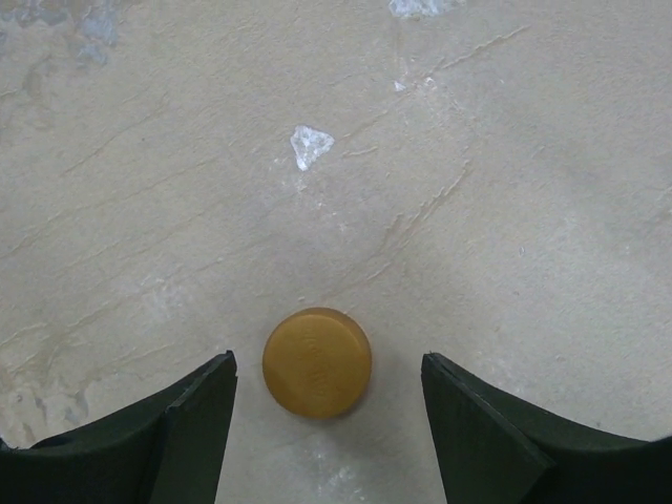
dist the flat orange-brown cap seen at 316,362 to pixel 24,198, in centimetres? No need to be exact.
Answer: My estimate is 15 centimetres.
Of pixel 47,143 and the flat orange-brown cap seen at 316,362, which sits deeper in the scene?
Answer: Pixel 47,143, it's more distant.
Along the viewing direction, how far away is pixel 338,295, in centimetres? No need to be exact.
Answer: That's 18 centimetres.
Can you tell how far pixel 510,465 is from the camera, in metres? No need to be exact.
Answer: The camera is 0.08 metres from pixel 510,465.
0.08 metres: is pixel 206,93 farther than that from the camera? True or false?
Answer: True.
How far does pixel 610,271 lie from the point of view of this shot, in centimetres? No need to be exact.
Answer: Depth: 16 centimetres.
